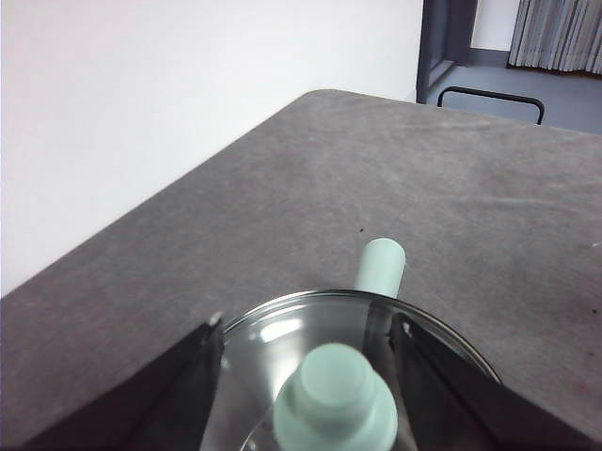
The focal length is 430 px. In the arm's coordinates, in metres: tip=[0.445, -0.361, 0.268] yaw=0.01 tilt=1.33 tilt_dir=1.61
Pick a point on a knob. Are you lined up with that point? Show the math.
Knob: pixel (336, 396)
Going straight down, the gripper lands at: (331, 440)
Gap right in the image ~ 0.003 m
Gap up in the image ~ 0.010 m
Image right, in the arm's axes = (cos(yaw), sin(yaw)) = (cos(0.01), sin(0.01)) = (1.000, 0.010)
Image up, in the arm's axes = (-sin(yaw), cos(yaw)) = (-0.010, 1.000)
Move = gap right * image right + gap up * image up = 0.003 * (1.000, 0.010) + 0.010 * (-0.010, 1.000) = (0.003, 0.010) m
New position = tip + move = (0.445, -0.361) + (0.003, 0.010) = (0.448, -0.351) m
Distance to move = sqrt(0.003**2 + 0.010**2) = 0.010 m
Lined up (within 0.02 m)? 0.010 < 0.02, so yes
